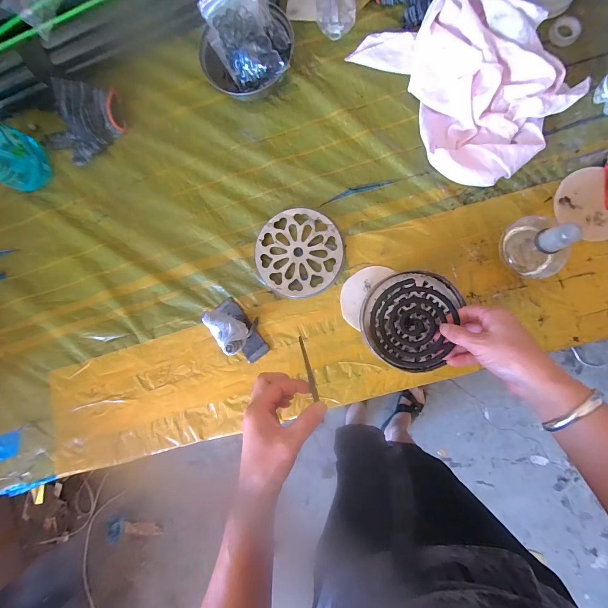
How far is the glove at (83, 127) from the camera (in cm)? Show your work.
Endpoints: (78, 81), (79, 166)
Actual size ≈ 14.7 cm
Apparent size = sqrt((79 - 78)^2 + (166 - 81)^2) = 85 px
Focal length ≈ 310 px
Distance = focal length * actual size / apparent size = 310 * 14.7 / 85 = 53.6 cm
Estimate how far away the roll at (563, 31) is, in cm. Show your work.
Endpoints: (548, 31), (581, 31)
Actual size ≈ 5.0 cm
Apparent size = 581 - 548 = 33 px
Distance = focal length * actual size / apparent size = 310 * 5.0 / 33 = 47.0 cm
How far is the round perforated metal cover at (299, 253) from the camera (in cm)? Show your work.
Endpoints: (299, 207), (299, 299)
Actual size ≈ 14.6 cm
Apparent size = 299 - 207 = 92 px
Distance = focal length * actual size / apparent size = 310 * 14.6 / 92 = 49.2 cm
